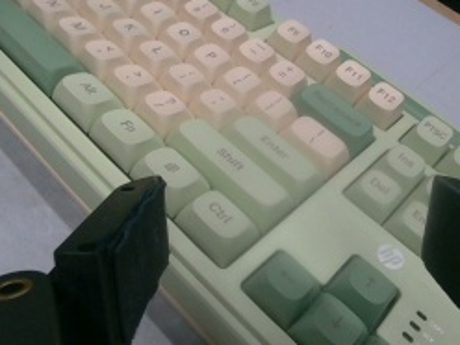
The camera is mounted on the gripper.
- Tapping the Ctrl key at <212, 221> on its left side as the camera sees it: will that move the Ctrl key at <212, 221> away from the space bar at <17, 34>?
- yes
- Suppose the Ctrl key at <212, 221> gets towed away from the space bar at <17, 34>. Which side of the Ctrl key at <212, 221> is at the front, right or left?
- right
- If the camera had to face the keyboard at <145, 71> squarely, which way would it rotate, left or right?
- left
